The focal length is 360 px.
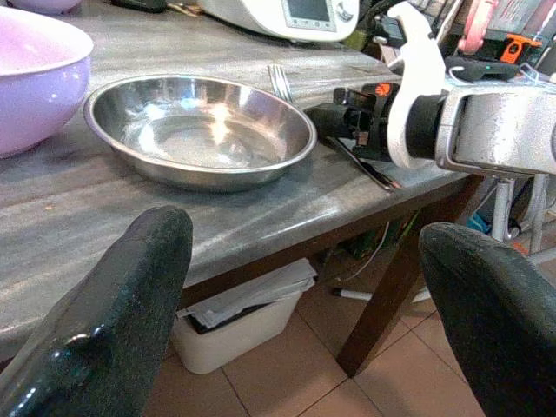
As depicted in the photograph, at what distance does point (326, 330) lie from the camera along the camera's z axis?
995 mm

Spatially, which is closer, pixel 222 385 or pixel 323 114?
pixel 323 114

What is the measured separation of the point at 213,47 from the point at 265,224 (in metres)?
0.382

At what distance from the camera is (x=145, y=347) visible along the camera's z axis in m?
0.069

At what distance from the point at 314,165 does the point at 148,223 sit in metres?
0.205

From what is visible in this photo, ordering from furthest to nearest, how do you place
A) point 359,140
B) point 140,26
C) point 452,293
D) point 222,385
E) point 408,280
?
point 222,385, point 408,280, point 140,26, point 359,140, point 452,293

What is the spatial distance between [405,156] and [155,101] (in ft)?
0.632

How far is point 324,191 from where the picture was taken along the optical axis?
253mm

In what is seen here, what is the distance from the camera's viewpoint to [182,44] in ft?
1.585

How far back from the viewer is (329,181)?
265 millimetres

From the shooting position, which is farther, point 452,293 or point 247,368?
point 247,368

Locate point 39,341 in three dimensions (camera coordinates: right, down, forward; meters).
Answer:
(-0.037, 0.021, 0.054)

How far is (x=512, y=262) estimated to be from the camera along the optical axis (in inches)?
2.82

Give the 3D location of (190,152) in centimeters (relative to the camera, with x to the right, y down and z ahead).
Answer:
(-6.6, -4.1, 26.0)

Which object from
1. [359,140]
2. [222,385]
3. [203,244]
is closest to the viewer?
[203,244]

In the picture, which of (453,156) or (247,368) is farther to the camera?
(247,368)

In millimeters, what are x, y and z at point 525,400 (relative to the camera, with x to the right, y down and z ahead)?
(43, 33, 61)

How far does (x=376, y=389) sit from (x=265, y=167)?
34.08 inches

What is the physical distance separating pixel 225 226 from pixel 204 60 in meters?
0.315

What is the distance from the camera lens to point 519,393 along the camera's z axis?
0.204 ft

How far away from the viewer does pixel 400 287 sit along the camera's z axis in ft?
2.256

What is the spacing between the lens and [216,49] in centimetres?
49.5

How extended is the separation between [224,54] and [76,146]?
0.305 m
